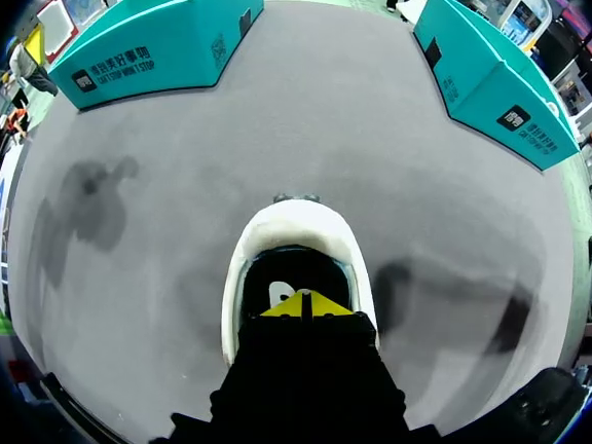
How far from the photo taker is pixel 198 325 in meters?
0.180

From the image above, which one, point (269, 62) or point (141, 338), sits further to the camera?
point (269, 62)

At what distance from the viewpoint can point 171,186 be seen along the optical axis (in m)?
0.210

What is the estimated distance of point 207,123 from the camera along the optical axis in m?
0.228

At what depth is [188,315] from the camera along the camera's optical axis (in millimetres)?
182

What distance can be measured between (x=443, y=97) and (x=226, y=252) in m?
0.391

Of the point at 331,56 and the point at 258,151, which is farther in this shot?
the point at 331,56

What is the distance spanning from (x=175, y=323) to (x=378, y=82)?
1.296 feet

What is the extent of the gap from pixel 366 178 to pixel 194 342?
245 millimetres

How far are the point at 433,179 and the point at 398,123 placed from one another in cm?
8.4

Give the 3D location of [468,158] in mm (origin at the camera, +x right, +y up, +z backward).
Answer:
(248, 90, -233)

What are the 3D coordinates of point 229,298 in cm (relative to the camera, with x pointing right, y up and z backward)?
(-3.5, -4.1, -10.7)

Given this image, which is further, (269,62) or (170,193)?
(269,62)

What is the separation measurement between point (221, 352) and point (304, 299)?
0.466ft

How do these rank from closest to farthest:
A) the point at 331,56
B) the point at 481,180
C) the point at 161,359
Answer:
1. the point at 161,359
2. the point at 481,180
3. the point at 331,56

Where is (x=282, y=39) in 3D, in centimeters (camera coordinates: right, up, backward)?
(-2.8, 30.4, -27.0)

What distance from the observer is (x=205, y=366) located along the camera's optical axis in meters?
0.170

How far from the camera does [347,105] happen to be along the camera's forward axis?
239 millimetres

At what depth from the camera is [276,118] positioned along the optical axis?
9.09 inches

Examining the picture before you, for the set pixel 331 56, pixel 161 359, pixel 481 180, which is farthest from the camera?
pixel 331 56

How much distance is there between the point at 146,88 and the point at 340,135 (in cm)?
30.3

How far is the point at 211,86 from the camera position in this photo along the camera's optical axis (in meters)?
0.241

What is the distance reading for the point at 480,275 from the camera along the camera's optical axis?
7.78 inches
